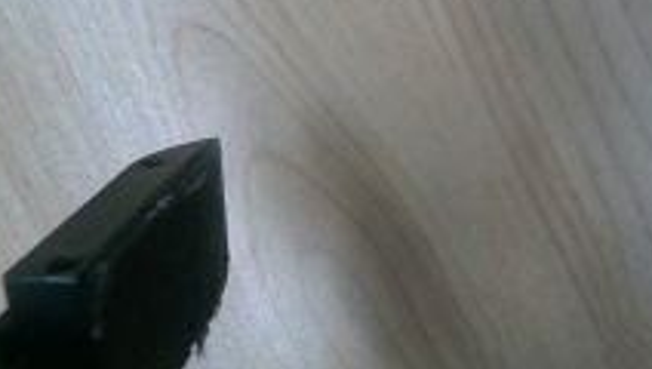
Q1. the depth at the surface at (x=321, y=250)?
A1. 14.0 cm

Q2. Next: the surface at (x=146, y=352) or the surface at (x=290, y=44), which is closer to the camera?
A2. the surface at (x=146, y=352)

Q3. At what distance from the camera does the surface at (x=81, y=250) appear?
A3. 7.1 cm

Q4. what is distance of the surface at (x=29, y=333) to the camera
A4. 6.9 cm

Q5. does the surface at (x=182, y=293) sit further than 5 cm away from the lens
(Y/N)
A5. Y

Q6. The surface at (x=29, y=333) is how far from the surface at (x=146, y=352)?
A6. 1.4 cm

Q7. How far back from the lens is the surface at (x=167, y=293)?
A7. 8.4 cm

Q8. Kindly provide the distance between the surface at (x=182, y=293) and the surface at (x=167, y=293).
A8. 0.5 cm

